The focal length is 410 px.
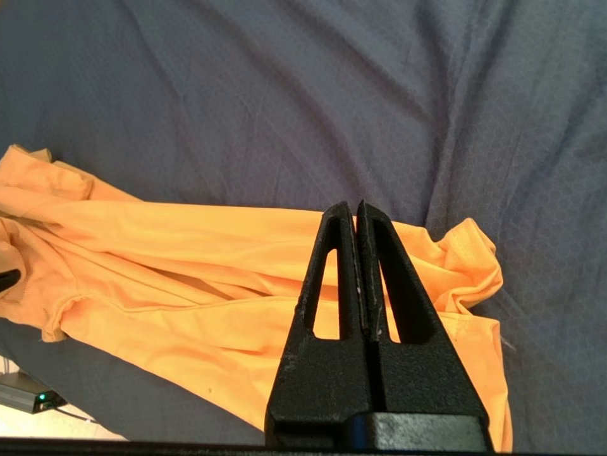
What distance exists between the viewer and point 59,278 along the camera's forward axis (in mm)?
432

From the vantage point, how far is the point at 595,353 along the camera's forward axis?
10.82 inches

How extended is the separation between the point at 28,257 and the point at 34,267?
12 millimetres

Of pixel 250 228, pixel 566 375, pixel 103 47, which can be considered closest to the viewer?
pixel 566 375

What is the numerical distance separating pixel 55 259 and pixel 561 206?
0.465 m

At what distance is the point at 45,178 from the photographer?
0.445 m

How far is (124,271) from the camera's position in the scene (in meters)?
0.400

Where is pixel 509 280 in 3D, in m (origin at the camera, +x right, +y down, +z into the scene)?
(0.152, 0.038, 0.297)

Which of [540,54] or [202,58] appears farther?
[202,58]

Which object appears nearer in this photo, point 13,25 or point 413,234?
point 413,234

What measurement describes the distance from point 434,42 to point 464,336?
0.244m

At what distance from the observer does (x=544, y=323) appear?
11.26 inches

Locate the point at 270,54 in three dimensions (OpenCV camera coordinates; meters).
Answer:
(-0.032, -0.170, 0.407)

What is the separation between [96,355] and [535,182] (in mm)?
436

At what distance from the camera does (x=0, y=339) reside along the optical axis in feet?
1.549

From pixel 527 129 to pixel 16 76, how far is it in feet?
1.911

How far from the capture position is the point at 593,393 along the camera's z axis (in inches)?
10.60

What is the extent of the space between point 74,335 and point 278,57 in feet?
1.121

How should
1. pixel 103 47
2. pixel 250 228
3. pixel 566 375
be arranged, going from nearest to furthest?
pixel 566 375
pixel 250 228
pixel 103 47

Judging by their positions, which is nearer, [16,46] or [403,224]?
[403,224]

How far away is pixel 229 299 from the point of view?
368 millimetres

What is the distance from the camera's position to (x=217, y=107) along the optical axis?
428 millimetres

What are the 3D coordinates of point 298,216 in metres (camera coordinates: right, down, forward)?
(-0.004, -0.010, 0.353)
